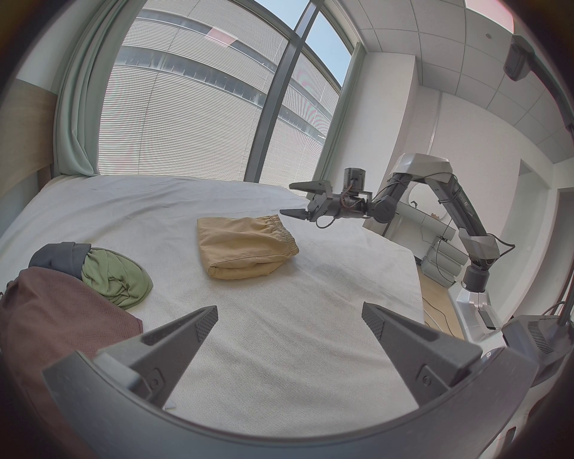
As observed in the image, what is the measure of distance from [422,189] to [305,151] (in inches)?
74.52

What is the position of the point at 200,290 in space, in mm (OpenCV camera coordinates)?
(-157, 110, 247)

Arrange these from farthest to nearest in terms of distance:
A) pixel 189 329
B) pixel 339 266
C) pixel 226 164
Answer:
pixel 226 164 → pixel 339 266 → pixel 189 329

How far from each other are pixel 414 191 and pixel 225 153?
2627 mm

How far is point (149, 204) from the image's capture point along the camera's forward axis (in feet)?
1.44

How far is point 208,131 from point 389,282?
150.4cm

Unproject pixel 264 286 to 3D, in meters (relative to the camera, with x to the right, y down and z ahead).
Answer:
(-0.047, 0.120, 0.314)

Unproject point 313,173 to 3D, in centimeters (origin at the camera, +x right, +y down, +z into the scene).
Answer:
(37.8, -80.0, 208.4)

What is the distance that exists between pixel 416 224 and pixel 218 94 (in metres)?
2.99

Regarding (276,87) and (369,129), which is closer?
(276,87)

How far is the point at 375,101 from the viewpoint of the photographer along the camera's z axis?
59.52 inches

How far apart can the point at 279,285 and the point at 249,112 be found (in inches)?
60.01

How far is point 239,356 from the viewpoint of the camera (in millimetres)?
172

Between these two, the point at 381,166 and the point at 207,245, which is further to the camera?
the point at 381,166

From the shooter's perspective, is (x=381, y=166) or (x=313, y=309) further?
(x=381, y=166)

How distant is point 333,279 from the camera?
1.334ft

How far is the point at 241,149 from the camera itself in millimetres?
1351

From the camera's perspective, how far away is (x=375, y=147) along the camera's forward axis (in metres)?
1.69

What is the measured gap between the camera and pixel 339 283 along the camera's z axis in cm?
39.8

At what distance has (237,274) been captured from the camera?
29.4cm

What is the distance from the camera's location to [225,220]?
453 millimetres

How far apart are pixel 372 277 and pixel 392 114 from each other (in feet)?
7.17

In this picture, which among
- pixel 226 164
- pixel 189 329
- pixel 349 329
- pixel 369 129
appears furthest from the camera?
pixel 369 129
